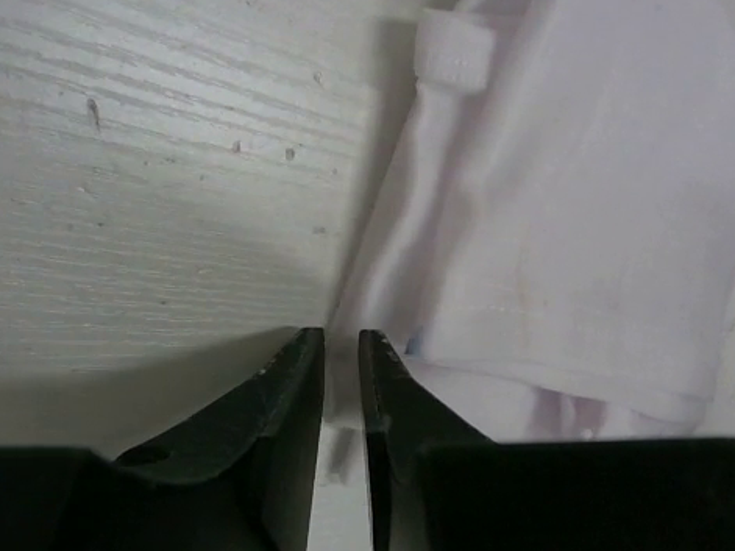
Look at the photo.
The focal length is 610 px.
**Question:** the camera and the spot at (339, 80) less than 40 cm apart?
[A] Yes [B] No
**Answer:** A

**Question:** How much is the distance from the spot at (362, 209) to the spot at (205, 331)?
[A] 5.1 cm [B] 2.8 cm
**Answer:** A

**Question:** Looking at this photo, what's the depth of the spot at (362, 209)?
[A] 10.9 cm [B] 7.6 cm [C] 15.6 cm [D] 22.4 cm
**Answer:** C

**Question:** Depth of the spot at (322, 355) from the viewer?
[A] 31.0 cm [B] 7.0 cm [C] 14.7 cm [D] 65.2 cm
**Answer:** C

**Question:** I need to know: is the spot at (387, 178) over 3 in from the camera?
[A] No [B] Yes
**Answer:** B

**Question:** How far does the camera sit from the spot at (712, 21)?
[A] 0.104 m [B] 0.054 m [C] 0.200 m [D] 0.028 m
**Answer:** C

